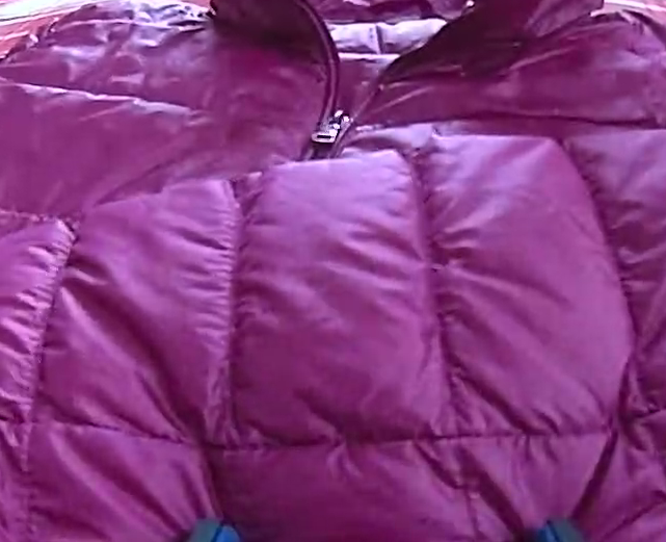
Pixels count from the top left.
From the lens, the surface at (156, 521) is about 107mm away.
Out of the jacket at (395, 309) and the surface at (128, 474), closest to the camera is the surface at (128, 474).
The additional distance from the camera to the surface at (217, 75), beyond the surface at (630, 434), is 139mm.
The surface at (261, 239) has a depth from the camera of 155mm.
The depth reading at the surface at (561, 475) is 106mm.
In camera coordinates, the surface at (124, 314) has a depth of 140mm.
